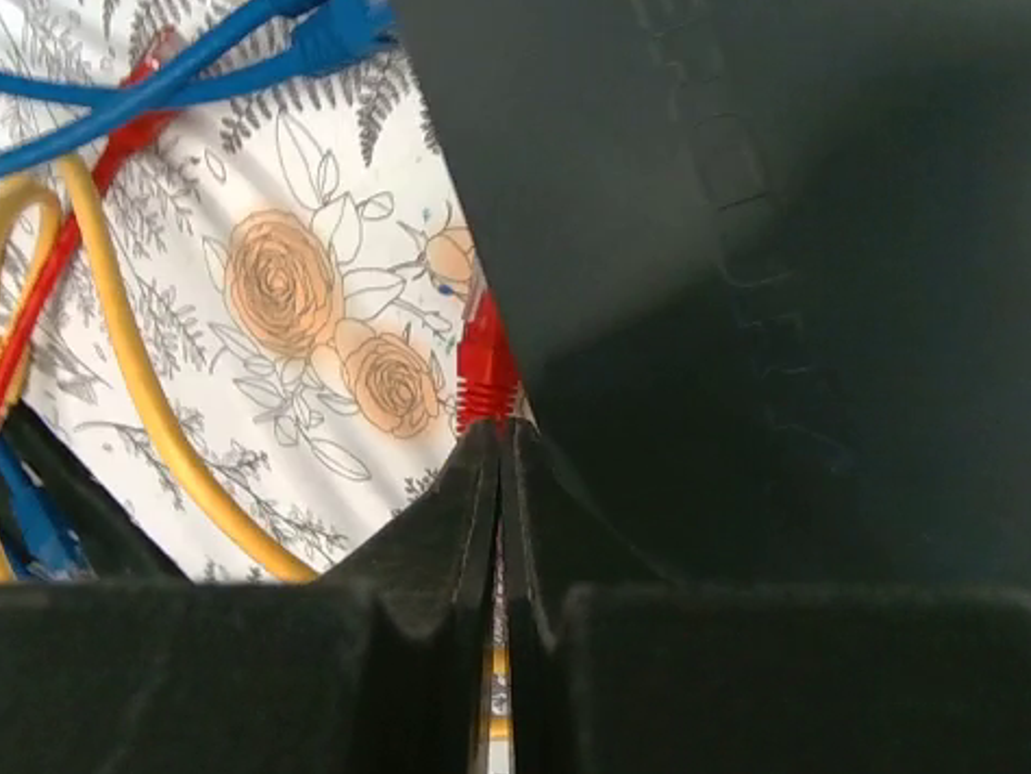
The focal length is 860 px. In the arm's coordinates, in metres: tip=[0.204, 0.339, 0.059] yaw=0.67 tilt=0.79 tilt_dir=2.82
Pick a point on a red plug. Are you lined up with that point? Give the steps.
Red plug: pixel (488, 372)
Going straight down, the gripper lands at: (537, 416)
Offset right in the picture: about -0.016 m
Offset up in the picture: about 0.004 m
Picture right, in the arm's axes = (cos(yaw), sin(yaw)) = (cos(0.67), sin(0.67)) = (0.784, 0.621)
Picture up, in the arm's axes = (-sin(yaw), cos(yaw)) = (-0.621, 0.784)
Move = offset right * picture right + offset up * picture up = -0.016 * (0.784, 0.621) + 0.004 * (-0.621, 0.784) = (-0.015, -0.007) m
New position = tip + move = (0.204, 0.339) + (-0.015, -0.007) = (0.189, 0.332) m
Distance to move = sqrt((-0.015)^2 + (-0.007)^2) = 0.017 m
Lined up (within 0.02 m)? 0.017 < 0.02, so yes
